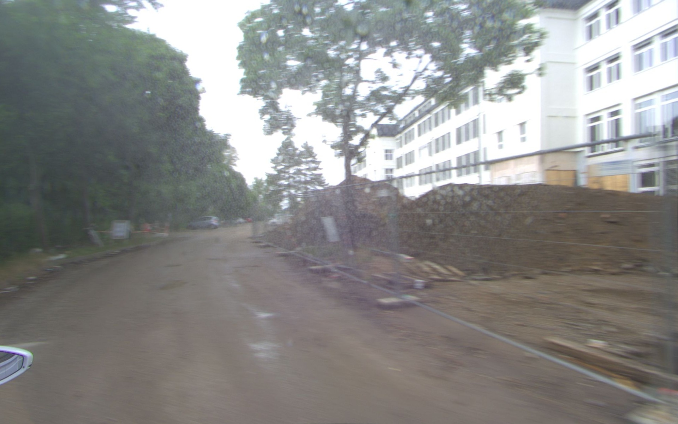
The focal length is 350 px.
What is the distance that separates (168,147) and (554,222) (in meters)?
16.5

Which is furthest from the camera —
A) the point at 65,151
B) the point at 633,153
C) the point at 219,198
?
the point at 219,198

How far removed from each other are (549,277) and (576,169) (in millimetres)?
26161

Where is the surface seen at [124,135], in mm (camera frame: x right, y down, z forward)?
(-9264, -3441, 14920)

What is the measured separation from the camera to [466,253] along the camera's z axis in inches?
377

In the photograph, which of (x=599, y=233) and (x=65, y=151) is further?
(x=65, y=151)

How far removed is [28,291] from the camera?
264 inches

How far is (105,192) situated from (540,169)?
110 feet

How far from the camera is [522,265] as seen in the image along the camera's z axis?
27.8 ft

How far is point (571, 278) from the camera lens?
7.39 metres

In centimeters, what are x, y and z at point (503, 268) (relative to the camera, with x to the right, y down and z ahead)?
(408, 119, 862)

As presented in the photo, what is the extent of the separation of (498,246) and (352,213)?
13.6 feet

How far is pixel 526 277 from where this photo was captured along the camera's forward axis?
24.4 ft

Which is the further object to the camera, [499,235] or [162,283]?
[499,235]

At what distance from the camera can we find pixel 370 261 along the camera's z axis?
8.87m

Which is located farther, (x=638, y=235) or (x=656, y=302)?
(x=638, y=235)

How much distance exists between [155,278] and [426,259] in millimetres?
7084

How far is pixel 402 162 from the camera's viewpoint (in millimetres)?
68079

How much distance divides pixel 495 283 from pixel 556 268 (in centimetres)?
215

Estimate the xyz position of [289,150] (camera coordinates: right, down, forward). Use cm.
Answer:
(-1060, -1383, 7372)

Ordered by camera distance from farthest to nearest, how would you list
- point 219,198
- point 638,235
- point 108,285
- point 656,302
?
point 219,198 → point 638,235 → point 108,285 → point 656,302

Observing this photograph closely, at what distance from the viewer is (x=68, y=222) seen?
1572cm

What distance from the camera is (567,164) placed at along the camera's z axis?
2853 centimetres
